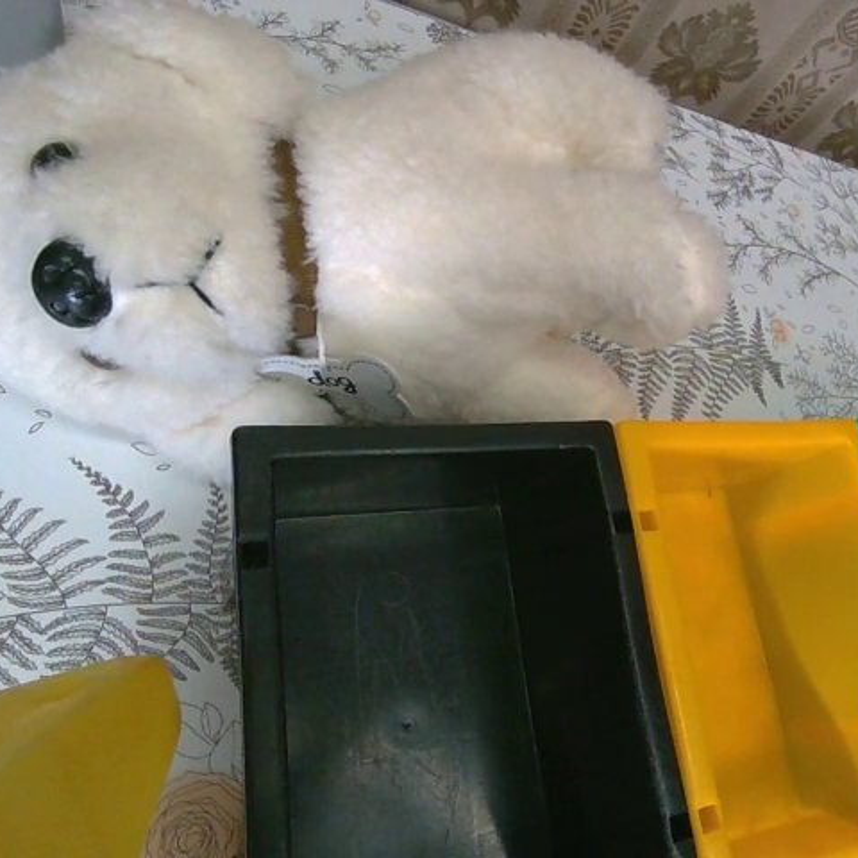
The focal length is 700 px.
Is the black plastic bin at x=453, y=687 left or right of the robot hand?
The lateral correction needed for the black plastic bin at x=453, y=687 is to the left.
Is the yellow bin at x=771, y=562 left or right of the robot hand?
The lateral correction needed for the yellow bin at x=771, y=562 is to the right.
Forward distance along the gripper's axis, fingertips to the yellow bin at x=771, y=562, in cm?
To be level with the yellow bin at x=771, y=562, the gripper must still advance 18.4 cm.
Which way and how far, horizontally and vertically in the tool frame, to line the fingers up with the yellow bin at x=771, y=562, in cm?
The in-plane displacement from the gripper axis to the yellow bin at x=771, y=562 amounts to 11.5 cm right and 11.6 cm down.
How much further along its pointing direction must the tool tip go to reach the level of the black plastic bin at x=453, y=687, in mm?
Depth-wise, along the approach, the black plastic bin at x=453, y=687 lies in front of the fingers by 121 mm.
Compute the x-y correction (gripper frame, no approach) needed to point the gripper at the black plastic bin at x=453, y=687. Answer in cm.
The alignment correction needed for the black plastic bin at x=453, y=687 in gripper coordinates is 2.3 cm left and 12.7 cm down.
